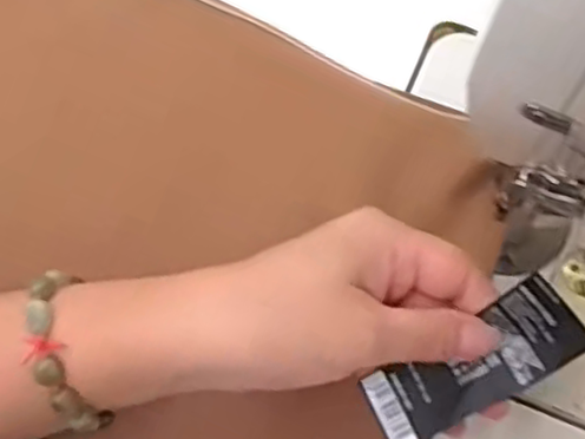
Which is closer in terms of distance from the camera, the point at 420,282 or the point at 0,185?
the point at 420,282

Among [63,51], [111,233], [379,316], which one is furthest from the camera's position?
[63,51]

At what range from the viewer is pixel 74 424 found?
30.9cm

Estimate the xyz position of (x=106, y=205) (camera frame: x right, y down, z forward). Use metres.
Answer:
(-0.092, -0.007, 0.396)

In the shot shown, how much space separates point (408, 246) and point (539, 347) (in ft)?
0.210

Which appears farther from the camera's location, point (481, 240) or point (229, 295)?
point (481, 240)

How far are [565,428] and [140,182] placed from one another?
23.3 cm

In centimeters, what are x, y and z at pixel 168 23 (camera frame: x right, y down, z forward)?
(-6.6, -10.4, 42.3)

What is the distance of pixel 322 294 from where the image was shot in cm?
29.6

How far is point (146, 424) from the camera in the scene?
39.4 cm

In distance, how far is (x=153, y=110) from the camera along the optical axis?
0.410 meters

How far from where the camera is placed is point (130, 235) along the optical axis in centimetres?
39.0

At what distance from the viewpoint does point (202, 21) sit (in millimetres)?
421

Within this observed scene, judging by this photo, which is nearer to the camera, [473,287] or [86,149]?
[473,287]

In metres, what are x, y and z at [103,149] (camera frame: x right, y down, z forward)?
(-0.096, -0.036, 0.407)

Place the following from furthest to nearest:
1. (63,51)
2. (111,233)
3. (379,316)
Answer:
(63,51), (111,233), (379,316)

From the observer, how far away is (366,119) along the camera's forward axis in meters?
0.396

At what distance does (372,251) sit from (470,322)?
0.163 ft

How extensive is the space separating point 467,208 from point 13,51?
0.254 metres

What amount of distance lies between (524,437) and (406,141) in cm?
14.9

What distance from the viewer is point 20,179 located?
40.2cm

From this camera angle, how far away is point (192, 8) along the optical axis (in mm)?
423

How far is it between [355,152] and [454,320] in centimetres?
11.5
